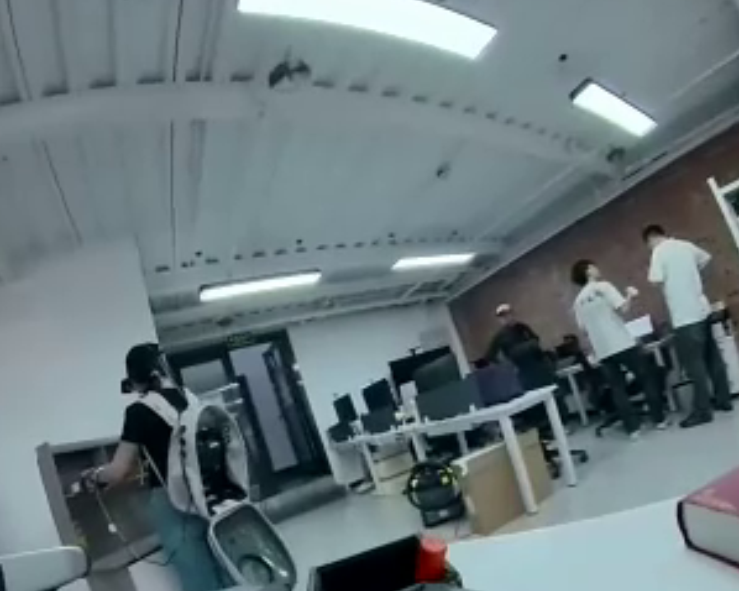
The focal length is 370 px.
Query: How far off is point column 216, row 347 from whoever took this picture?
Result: 448cm
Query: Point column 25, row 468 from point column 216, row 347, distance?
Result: 286cm
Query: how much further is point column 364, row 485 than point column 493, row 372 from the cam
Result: 198cm
